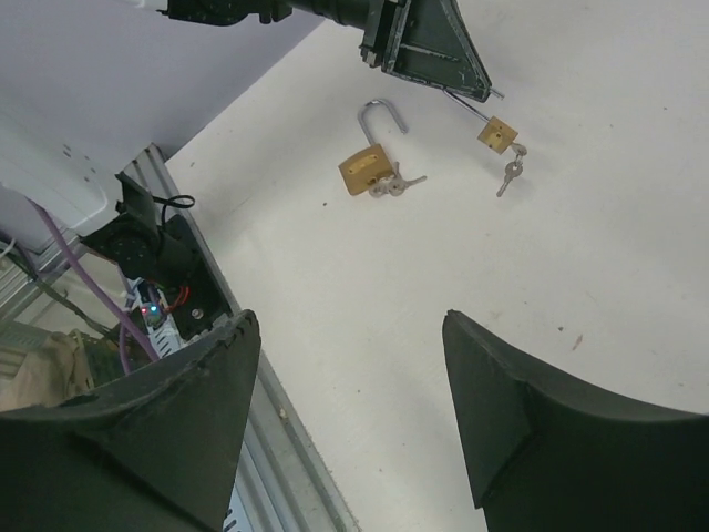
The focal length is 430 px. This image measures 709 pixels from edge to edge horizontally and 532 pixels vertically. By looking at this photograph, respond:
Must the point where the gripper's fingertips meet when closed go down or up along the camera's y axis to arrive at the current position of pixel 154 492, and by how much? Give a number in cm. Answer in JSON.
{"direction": "down", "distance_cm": 2.0}

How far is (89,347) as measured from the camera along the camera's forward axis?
877 millimetres

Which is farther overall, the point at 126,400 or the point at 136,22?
the point at 136,22

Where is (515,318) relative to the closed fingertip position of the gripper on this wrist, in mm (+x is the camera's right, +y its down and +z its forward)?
(139, 25, 221)

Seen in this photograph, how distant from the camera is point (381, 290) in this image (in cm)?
43.6

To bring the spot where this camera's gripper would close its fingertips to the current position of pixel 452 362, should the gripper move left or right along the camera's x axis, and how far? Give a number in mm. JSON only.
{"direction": "right", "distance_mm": 32}

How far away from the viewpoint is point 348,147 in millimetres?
543

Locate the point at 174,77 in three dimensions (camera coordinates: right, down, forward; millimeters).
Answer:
(-299, -316, 703)

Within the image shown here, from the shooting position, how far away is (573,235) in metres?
0.380

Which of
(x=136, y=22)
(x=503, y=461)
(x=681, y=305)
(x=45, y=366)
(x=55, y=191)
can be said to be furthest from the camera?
(x=45, y=366)

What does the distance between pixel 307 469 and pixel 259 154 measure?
1.371 feet

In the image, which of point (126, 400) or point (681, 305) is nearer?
point (126, 400)

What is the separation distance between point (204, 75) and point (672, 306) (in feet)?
2.404

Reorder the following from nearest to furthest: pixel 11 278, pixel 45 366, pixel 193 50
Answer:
1. pixel 193 50
2. pixel 11 278
3. pixel 45 366

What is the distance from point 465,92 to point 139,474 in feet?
1.154

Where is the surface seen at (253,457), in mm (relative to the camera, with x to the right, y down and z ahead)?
(-101, 184, 419)

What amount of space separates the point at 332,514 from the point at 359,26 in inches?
16.17

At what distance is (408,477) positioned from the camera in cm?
35.1

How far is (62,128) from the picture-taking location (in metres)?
0.662

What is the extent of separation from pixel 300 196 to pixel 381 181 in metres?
0.111

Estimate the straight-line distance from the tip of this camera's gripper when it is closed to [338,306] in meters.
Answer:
0.301

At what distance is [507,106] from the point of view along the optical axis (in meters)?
0.469

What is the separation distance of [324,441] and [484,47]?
0.484 metres

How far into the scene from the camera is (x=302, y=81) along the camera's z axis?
642 mm

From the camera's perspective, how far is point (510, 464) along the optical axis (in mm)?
87

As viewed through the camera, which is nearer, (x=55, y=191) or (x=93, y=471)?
(x=93, y=471)

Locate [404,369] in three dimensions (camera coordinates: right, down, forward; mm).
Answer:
(44, 91, 391)
